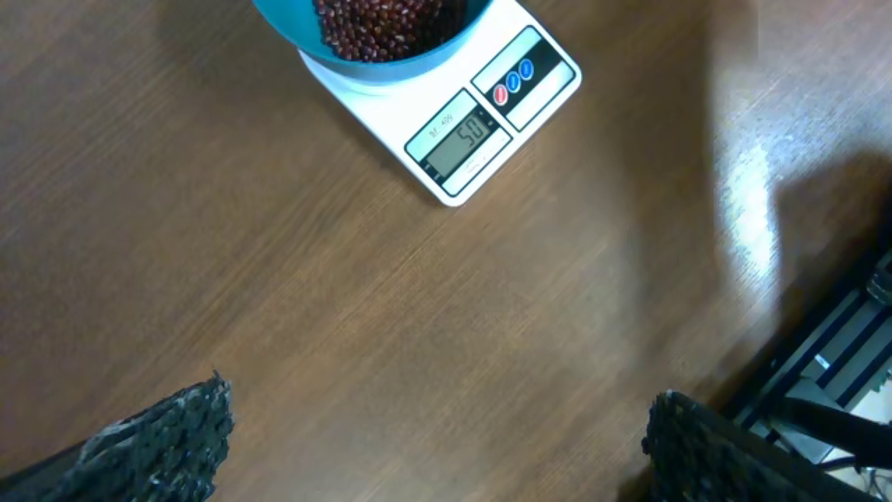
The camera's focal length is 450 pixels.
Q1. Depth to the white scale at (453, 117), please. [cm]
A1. It's roughly 34.8 cm from the lens.

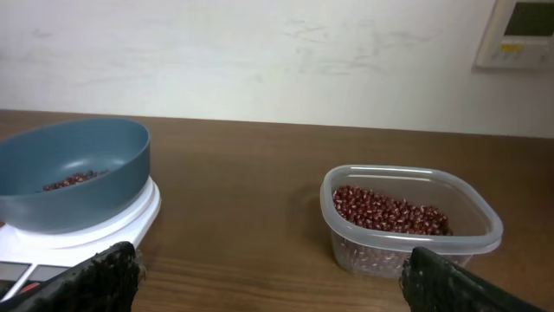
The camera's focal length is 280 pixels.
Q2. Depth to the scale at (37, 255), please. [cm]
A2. It's roughly 27.5 cm from the lens.

